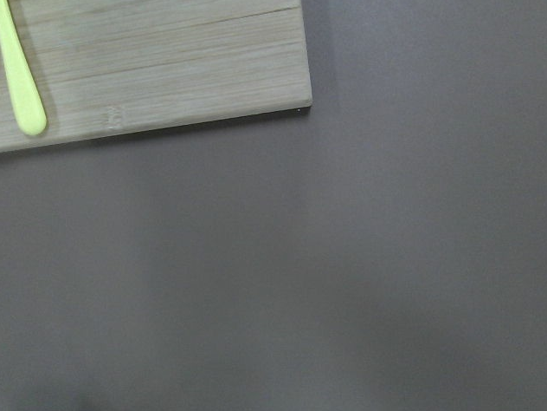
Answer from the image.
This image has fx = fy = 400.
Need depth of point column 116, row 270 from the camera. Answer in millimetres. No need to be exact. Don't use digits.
three hundred fifteen millimetres

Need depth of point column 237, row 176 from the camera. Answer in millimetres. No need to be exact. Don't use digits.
two hundred ninety-seven millimetres

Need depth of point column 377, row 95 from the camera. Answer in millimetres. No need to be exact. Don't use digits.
two hundred eighty millimetres

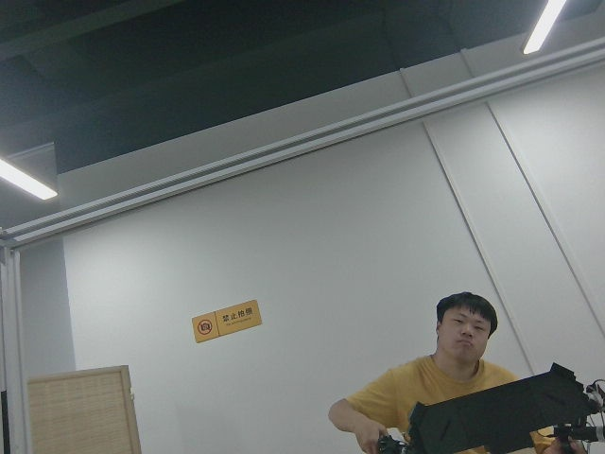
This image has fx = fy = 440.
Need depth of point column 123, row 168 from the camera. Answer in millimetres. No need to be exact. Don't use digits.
three thousand twenty-three millimetres

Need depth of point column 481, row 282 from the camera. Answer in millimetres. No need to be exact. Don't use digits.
two thousand four hundred fifty-three millimetres

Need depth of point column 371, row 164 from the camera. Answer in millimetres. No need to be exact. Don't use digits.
two thousand seven hundred seventy-six millimetres

